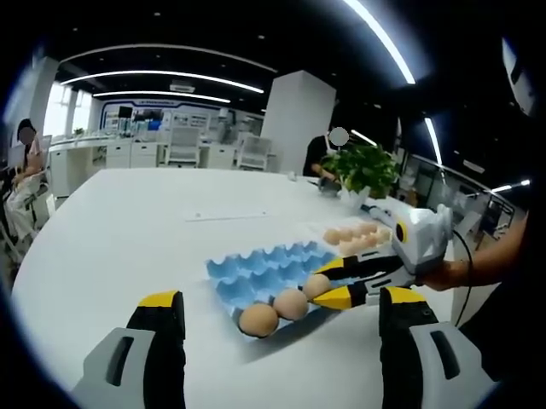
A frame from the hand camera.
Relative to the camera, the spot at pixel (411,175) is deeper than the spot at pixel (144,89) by 1.37 m.
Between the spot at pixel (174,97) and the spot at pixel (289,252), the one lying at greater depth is the spot at pixel (174,97).
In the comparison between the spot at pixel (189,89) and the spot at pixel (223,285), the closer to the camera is the spot at pixel (223,285).
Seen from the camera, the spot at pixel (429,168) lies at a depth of 4.47 m.
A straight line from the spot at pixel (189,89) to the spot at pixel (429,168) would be 8.51 m long.
